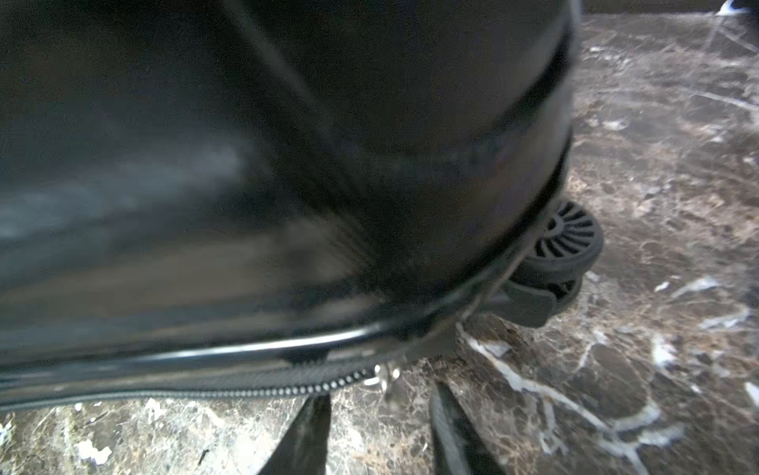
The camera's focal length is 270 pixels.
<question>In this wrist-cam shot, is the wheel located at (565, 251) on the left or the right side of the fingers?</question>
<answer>right</answer>
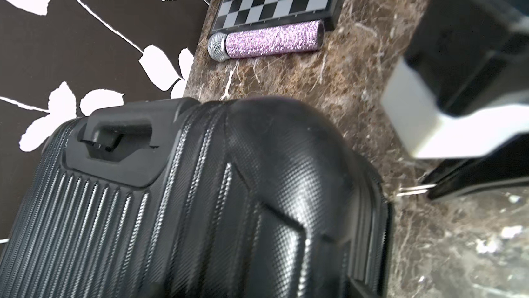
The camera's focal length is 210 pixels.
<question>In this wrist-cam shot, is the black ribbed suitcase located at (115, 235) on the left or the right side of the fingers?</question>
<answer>left</answer>
